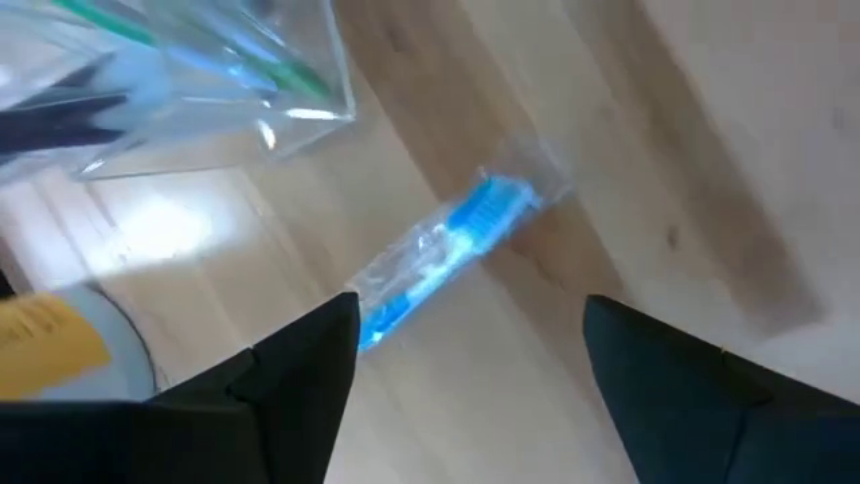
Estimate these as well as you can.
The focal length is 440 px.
Operator: Compute the lateral displacement of the wrapped blue toothbrush at pixel (x=437, y=262) from the center of the fingertips. Report lengths in inches.
Robot: left by 0.3
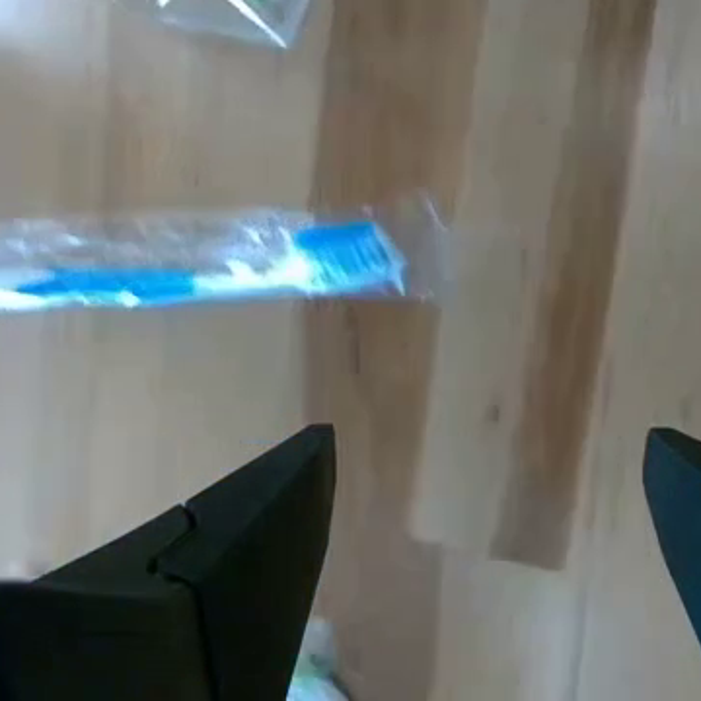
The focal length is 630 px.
Operator: Compute the lateral displacement of the blue wrapped toothbrush at pixel (x=145, y=273) from the center of the fingertips. Report lengths in inches.
Robot: left by 4.0
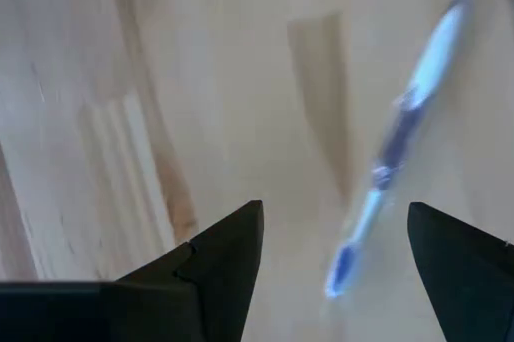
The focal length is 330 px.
Operator: Compute the lateral displacement of the purplish handle at pixel (x=393, y=153) from the center of the fingertips. Report lengths in inches.
Robot: right by 1.8
